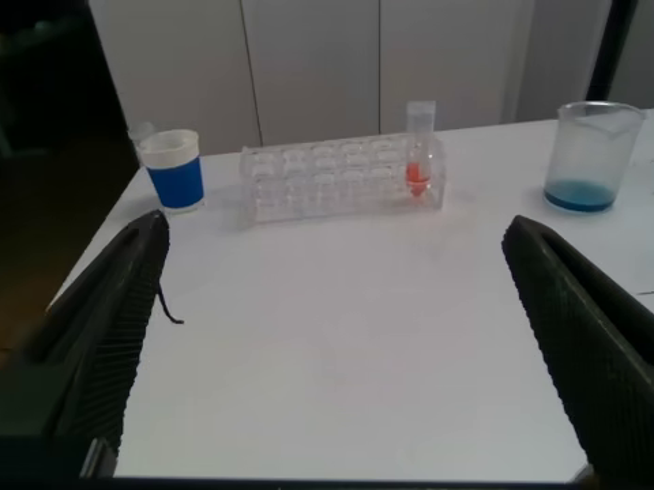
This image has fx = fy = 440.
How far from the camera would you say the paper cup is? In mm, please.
Maybe 531 millimetres.
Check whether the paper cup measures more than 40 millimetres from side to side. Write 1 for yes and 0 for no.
1
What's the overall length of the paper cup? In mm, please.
107 millimetres.
